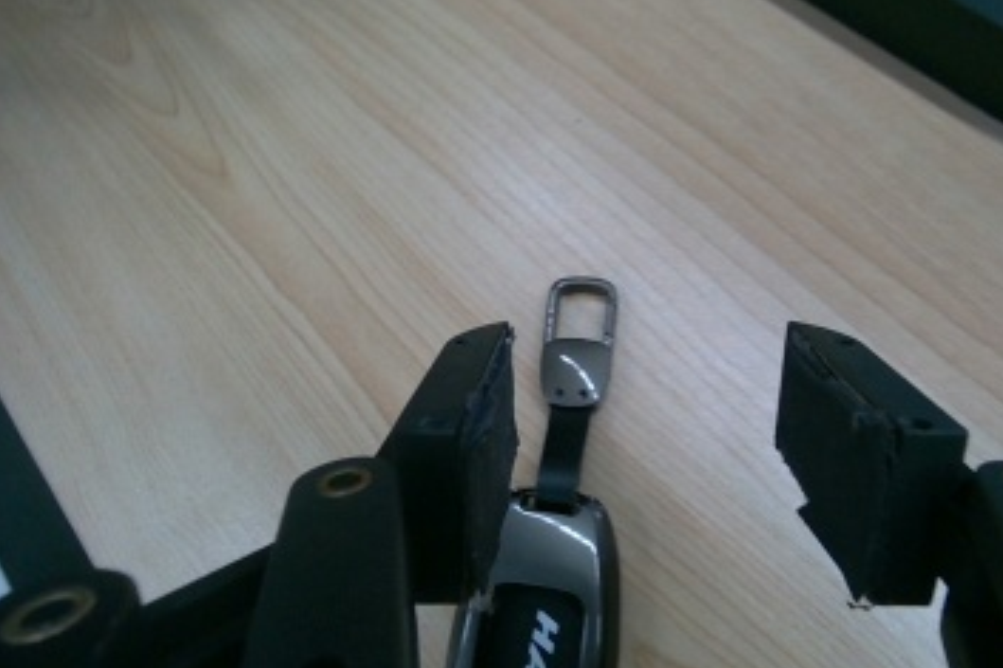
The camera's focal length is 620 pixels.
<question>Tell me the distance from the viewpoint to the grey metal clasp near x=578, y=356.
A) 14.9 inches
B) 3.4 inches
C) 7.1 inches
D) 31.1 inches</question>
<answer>C</answer>
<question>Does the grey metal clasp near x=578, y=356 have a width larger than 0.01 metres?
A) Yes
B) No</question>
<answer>A</answer>
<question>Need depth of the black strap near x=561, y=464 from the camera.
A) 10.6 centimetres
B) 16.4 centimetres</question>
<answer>B</answer>
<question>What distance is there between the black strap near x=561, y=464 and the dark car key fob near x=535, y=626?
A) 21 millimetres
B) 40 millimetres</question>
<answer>B</answer>
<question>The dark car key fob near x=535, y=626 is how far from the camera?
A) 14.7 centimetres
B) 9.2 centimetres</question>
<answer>A</answer>
